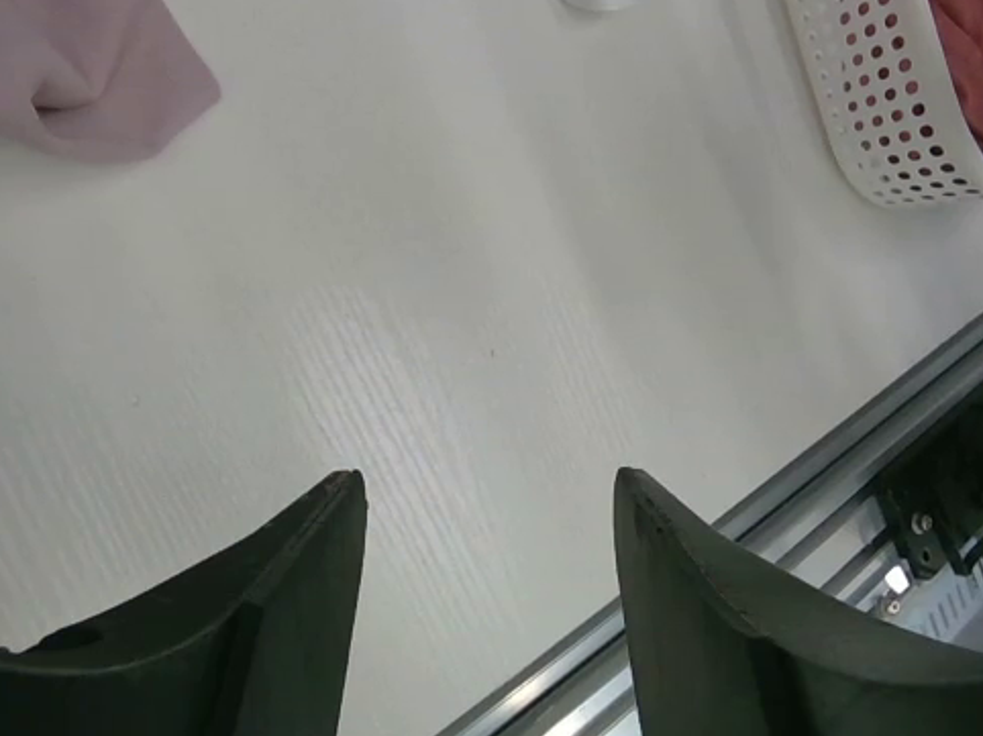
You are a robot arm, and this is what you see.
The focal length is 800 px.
side shift to align with the basket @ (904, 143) (cm; count right as positive) = +21.8
the basket camera range (cm) = 41.4
